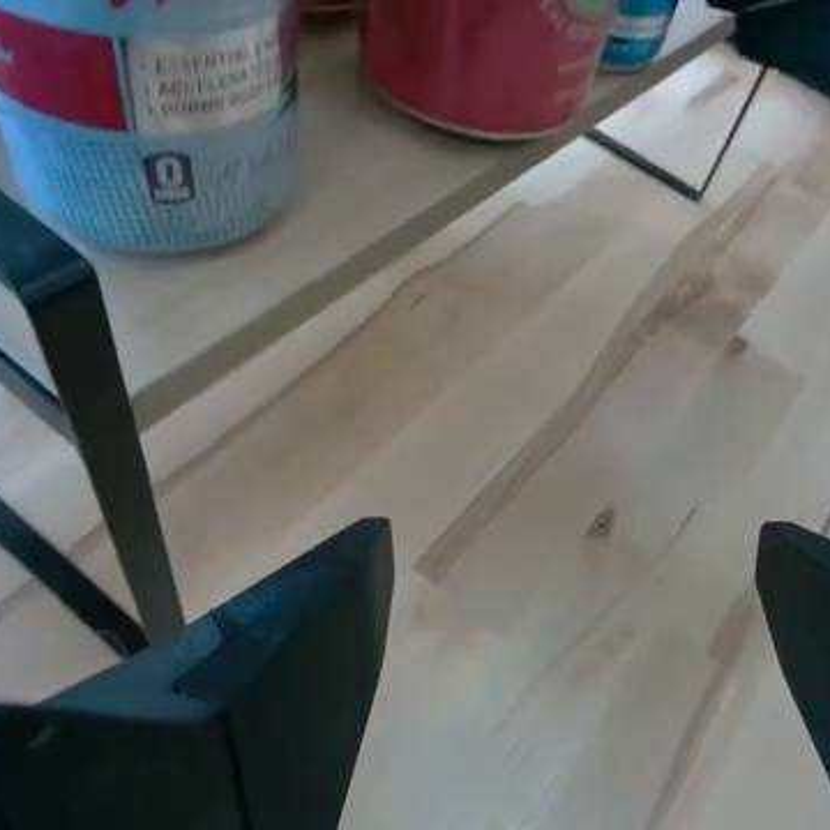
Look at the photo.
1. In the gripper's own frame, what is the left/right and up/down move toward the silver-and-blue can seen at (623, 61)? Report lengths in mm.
Right 27 mm, up 84 mm.
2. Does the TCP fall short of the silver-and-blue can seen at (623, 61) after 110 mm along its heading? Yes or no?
Yes.
